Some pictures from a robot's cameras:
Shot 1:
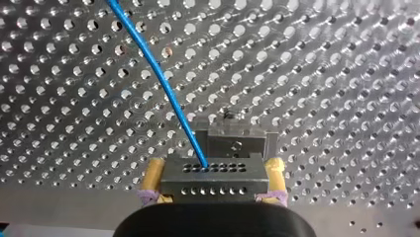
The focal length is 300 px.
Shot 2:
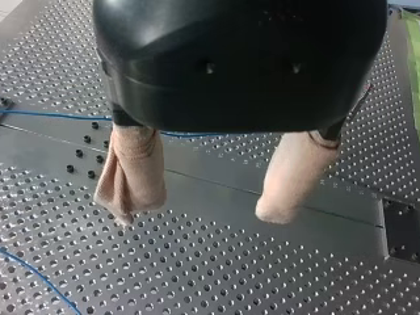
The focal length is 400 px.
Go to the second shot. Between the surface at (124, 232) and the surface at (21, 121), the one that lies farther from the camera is the surface at (21, 121).
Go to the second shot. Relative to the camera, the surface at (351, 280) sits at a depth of 20 inches.
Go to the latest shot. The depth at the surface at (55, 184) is 21 inches.
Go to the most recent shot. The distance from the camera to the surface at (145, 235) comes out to 20 inches.
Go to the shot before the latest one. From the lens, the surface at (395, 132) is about 11 inches away.
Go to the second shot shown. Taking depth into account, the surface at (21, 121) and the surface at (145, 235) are 10 inches apart.
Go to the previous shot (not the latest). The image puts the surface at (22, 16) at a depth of 10 inches.
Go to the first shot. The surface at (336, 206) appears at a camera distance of 13 inches.
